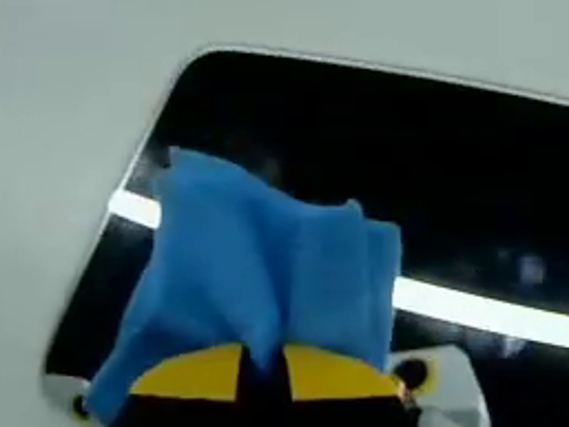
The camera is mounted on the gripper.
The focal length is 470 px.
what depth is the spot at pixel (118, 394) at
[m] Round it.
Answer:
approx. 0.13 m
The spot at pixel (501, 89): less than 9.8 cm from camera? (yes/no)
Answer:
no
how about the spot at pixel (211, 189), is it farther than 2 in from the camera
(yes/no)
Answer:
yes
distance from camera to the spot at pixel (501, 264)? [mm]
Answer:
approx. 127 mm
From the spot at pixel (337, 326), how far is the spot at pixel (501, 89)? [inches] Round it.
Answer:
approx. 4 in
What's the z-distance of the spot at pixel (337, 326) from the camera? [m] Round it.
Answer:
approx. 0.11 m
